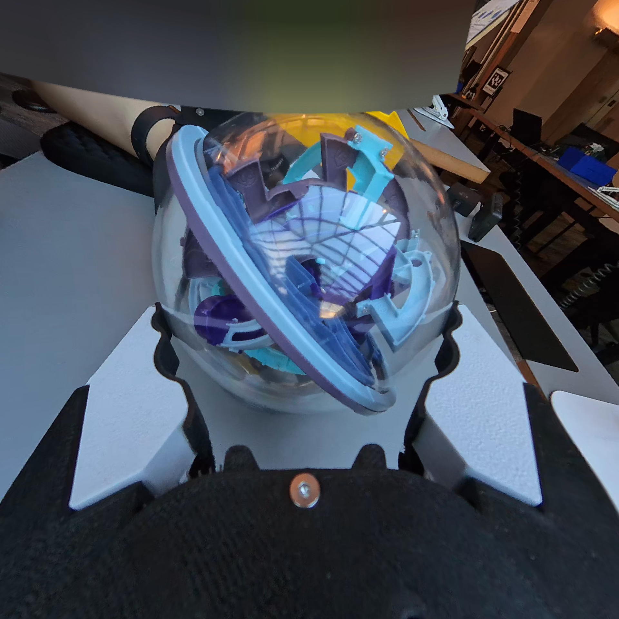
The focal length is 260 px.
| pixel (553, 263) camera distance (cm) | 262.8 |
| pixel (218, 222) depth value (cm) | 7.8 |
| pixel (433, 268) z-depth (cm) | 10.4 |
| lens-to-pixel (360, 179) distance (cm) | 9.9 |
